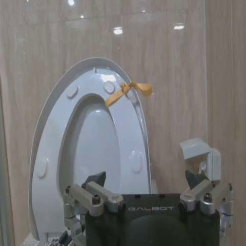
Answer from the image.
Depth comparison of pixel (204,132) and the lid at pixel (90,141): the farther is pixel (204,132).
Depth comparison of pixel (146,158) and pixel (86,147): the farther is pixel (86,147).
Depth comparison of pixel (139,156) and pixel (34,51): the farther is pixel (34,51).
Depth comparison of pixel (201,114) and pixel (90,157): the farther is pixel (201,114).
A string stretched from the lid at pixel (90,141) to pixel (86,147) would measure 2.2 centimetres.
